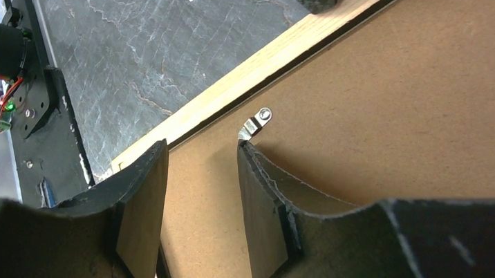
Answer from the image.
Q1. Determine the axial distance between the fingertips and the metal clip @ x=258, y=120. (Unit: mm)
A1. approximately 13mm

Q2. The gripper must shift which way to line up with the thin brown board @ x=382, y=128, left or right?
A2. right

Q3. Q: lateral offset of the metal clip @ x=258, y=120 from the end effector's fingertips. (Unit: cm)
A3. right 2.9cm

